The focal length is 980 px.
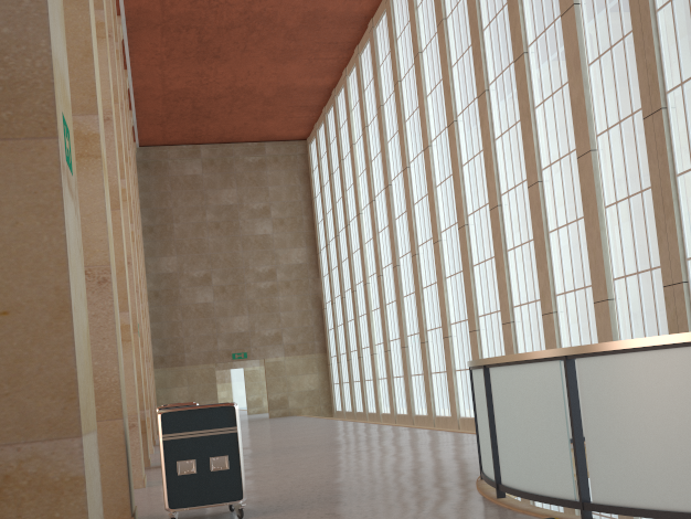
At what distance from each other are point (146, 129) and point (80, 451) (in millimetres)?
52549

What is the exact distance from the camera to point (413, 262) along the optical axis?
3906cm

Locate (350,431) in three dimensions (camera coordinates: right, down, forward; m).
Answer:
(0.18, 5.92, 33.48)

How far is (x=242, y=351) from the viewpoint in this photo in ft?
199

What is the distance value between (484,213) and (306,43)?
18.3 m

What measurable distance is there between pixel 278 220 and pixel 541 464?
52385 millimetres

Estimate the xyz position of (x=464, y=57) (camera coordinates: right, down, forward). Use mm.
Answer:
(3835, -6471, 31649)

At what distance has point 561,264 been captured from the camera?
2492 centimetres

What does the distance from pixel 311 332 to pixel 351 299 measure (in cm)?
917

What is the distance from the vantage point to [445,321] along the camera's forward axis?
35.2 meters

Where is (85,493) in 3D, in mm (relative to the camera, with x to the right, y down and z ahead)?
(-1752, 1580, 6649)

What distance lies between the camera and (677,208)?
1903cm

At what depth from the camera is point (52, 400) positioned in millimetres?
6697

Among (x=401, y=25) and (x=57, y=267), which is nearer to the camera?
(x=57, y=267)

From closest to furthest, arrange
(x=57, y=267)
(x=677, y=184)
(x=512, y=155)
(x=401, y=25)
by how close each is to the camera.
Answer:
1. (x=57, y=267)
2. (x=677, y=184)
3. (x=512, y=155)
4. (x=401, y=25)

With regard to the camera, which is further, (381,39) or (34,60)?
(381,39)

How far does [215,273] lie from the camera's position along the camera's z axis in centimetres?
6101

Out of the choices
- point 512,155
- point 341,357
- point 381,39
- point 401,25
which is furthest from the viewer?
point 341,357

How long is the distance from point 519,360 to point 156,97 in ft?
144

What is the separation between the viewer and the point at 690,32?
60.3 feet

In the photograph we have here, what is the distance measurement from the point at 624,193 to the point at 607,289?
7.52 ft

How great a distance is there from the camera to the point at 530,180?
26.3m

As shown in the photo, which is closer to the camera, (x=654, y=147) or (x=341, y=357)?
(x=654, y=147)
